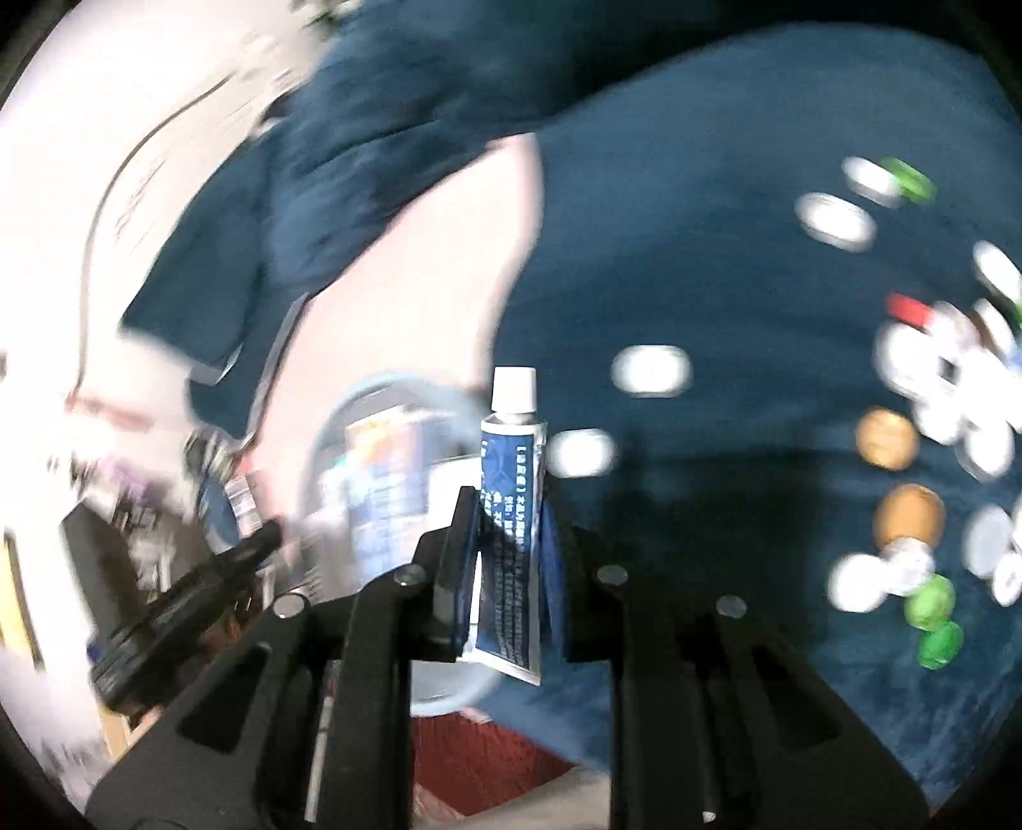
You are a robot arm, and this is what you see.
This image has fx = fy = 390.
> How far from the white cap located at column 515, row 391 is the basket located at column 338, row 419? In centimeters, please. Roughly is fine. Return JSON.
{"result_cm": 25}
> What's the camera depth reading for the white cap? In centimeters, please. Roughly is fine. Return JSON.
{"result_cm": 11}
